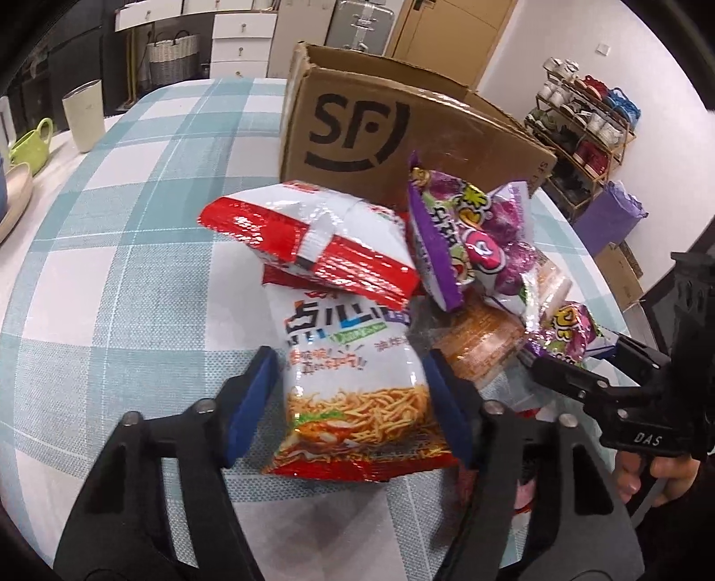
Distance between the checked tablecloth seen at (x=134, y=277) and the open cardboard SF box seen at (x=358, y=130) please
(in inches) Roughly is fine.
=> 7 inches
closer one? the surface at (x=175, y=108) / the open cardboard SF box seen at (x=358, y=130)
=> The open cardboard SF box seen at (x=358, y=130)
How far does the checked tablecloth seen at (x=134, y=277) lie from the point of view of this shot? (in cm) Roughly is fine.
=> 14 centimetres
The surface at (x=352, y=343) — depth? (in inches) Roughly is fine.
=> 4 inches
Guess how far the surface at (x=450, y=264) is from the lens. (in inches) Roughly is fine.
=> 5 inches
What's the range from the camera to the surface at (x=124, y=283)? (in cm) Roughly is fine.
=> 14 centimetres
